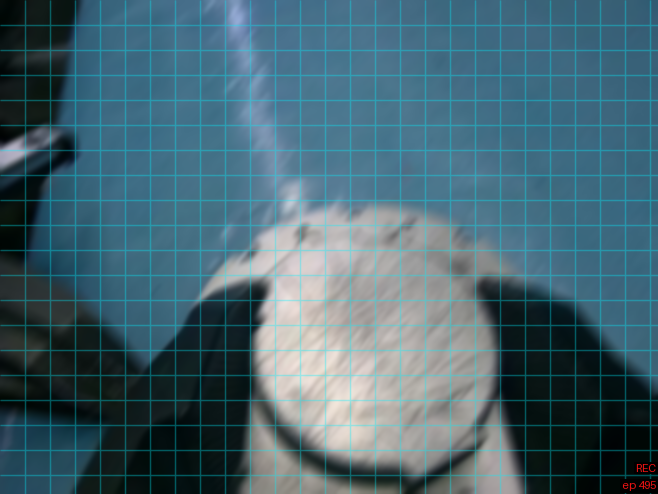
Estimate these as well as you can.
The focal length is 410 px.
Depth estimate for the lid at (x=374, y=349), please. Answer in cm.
Approximately 8.8 cm.
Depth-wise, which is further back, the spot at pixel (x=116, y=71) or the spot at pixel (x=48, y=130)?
The spot at pixel (x=116, y=71) lies farther out.
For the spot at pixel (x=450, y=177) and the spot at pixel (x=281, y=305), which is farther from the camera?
The spot at pixel (x=450, y=177) is deeper.
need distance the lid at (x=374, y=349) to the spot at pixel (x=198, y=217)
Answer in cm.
They're about 11.8 cm apart.
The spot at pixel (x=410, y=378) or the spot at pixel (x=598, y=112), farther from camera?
That's the spot at pixel (x=598, y=112).
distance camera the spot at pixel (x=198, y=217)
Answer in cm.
18.0 cm or so.
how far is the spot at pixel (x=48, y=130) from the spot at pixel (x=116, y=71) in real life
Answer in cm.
About 11.1 cm.
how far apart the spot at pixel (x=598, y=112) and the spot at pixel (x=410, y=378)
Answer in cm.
Best guess: 19.7 cm.
